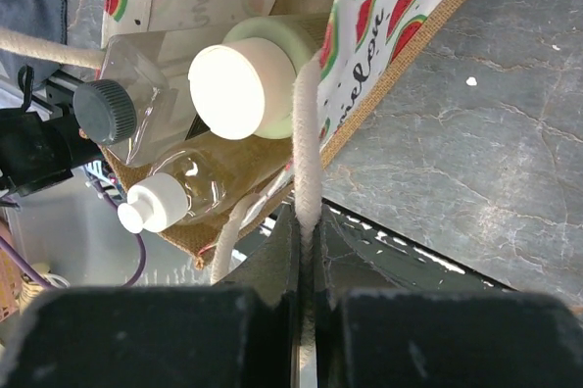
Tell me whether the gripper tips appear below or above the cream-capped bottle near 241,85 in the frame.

below

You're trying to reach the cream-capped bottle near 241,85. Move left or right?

left

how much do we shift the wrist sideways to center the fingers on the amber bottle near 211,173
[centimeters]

left 5.8 centimeters

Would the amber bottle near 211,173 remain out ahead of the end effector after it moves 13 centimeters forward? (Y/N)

N

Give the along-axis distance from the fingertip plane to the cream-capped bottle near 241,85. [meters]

0.066 meters

